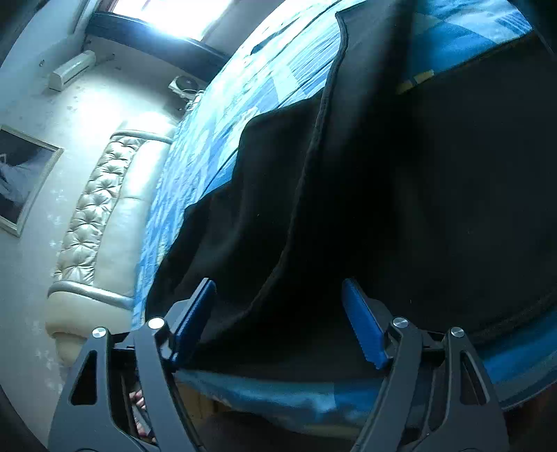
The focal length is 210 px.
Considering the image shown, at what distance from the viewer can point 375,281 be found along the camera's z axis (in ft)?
0.359

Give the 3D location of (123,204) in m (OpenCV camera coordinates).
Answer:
(-0.980, -0.129, 1.092)

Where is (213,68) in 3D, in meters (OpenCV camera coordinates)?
(-0.881, -2.094, 2.213)

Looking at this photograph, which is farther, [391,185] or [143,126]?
[143,126]

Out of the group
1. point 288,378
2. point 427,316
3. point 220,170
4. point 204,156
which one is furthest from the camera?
point 204,156

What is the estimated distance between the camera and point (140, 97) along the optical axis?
184.5cm

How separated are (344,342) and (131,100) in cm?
283.9

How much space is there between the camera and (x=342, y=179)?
0.364 ft

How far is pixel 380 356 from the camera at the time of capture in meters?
0.060

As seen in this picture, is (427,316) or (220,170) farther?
(220,170)

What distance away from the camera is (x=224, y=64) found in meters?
2.182

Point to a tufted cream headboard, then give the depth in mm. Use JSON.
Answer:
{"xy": [101, 222], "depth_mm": 970}

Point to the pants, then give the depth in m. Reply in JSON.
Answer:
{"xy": [348, 194], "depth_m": 0.115}

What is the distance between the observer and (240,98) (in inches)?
18.06

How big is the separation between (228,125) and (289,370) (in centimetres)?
47.3

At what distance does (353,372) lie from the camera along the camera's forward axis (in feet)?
0.313

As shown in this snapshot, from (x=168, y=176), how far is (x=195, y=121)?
0.335 meters

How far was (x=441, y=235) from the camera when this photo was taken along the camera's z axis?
3.36 inches

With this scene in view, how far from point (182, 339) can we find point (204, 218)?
245 millimetres
